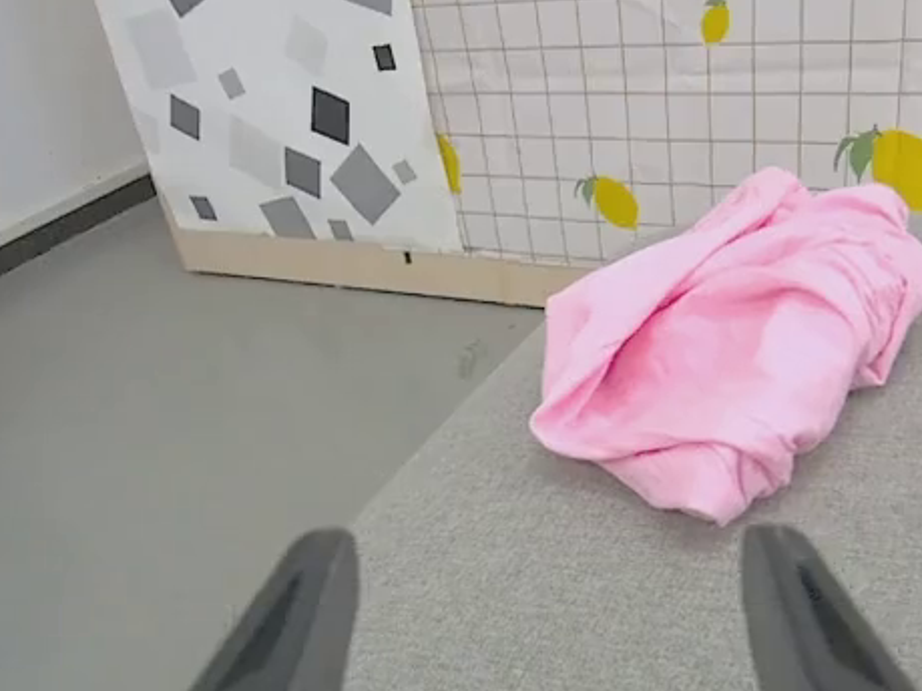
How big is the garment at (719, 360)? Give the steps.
Real size: about 16.9 cm
Edges: (563, 455), (916, 243)
Size in the image = sqrt((916 - 563)^2 + (455 - 243)^2) = 412 px
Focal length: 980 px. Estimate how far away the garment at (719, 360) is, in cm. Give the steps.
Depth = focal length * real size / size in the image = 980 * 16.9 / 412 = 40.2 cm
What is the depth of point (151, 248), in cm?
175.5
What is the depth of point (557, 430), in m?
0.39
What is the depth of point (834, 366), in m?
0.35
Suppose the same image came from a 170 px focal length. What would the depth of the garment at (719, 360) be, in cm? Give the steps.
Depth = focal length * real size / size in the image = 170 * 16.9 / 412 = 7.0 cm
